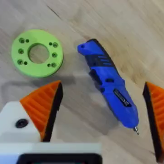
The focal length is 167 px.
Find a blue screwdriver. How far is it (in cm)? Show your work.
Position in the image: (109, 89)
Edges: (101, 93), (123, 80)
Size in pixels = sqrt((123 - 101)^2 + (93 - 80)^2) = 26 px
True size: about 5.3 cm
Depth = focal length * true size / size in pixels = 167 * 5.3 / 26 = 34.0 cm
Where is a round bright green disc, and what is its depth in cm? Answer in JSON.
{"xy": [37, 52], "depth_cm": 31.9}
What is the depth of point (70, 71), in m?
0.34
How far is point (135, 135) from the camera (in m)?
0.38
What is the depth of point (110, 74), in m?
0.32
